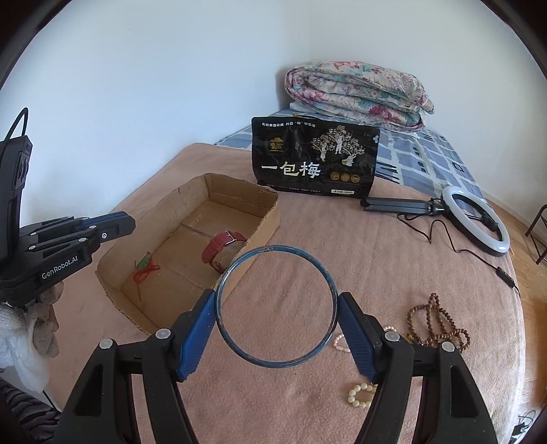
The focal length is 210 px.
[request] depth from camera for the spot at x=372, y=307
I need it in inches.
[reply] 9.6 in
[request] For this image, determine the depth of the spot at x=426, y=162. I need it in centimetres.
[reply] 59.9 cm
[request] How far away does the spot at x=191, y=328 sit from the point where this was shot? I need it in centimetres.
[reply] 7.8 cm
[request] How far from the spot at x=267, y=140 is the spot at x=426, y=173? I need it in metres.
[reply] 0.540 m
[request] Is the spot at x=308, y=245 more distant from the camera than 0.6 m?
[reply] no
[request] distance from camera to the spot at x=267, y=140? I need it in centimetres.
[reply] 36.1 cm
